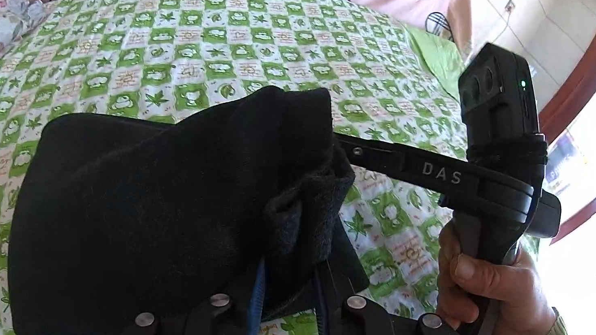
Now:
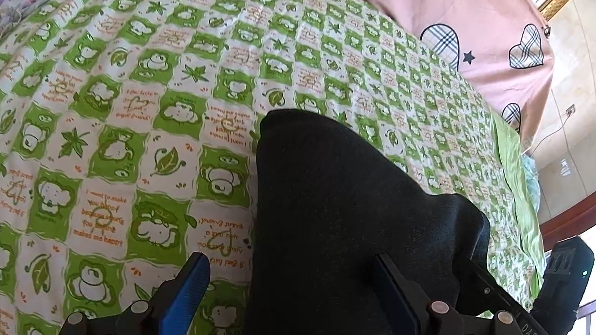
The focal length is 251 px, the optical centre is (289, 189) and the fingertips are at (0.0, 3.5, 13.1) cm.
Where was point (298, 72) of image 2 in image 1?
[116, 77]
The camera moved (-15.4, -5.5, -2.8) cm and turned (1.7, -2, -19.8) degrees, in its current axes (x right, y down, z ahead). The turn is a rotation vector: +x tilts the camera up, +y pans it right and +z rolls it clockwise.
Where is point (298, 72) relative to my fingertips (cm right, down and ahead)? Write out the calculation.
In image 1: (116, 77)
Lens distortion: too large to triangulate
Estimated depth ≈ 26.5 cm
Right of the camera ≈ 1.0 cm
Down from the camera ≈ -13.4 cm
Offset = (right, down, depth) - fingertips = (1.0, -13.4, 26.5) - (0.0, 3.5, 13.1) = (1.0, -16.9, 13.4) cm
Is that point where the fingertips would close? no
